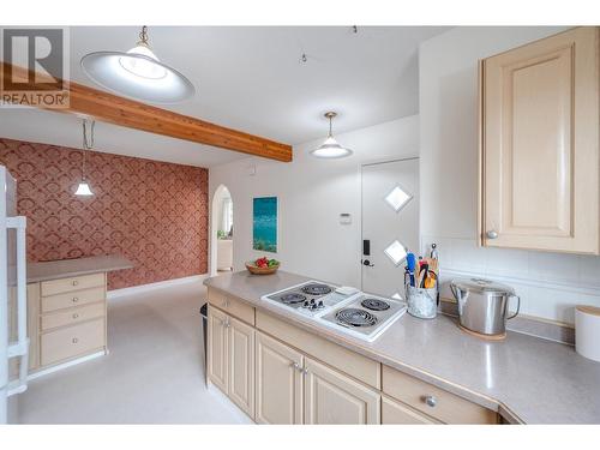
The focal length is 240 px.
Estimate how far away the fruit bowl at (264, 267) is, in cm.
210.5
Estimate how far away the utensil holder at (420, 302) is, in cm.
125.0
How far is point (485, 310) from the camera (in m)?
1.07
